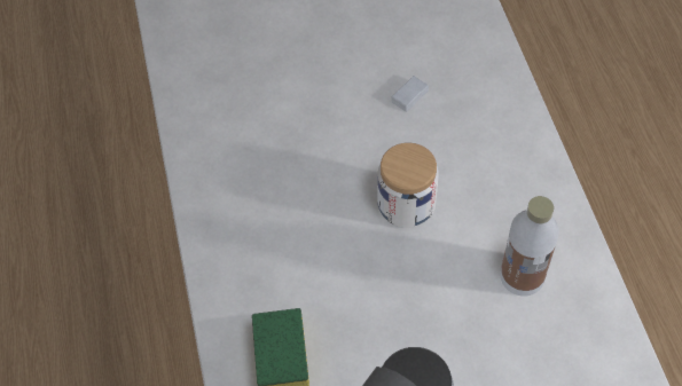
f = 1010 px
<question>please estimate depth for the bottle at (530,247)
(in cm)</question>
<answer>119cm.</answer>
<question>How far are the sponge at (280,351) and the bottle at (530,247) from each other? (in cm)</question>
<answer>33cm.</answer>
<question>depth of the jar at (407,184)
(in cm)</question>
<answer>127cm.</answer>
<question>For this photo, is the sponge at (280,351) or the surface at (166,330) closer to the camera?</question>
<answer>The sponge at (280,351).</answer>
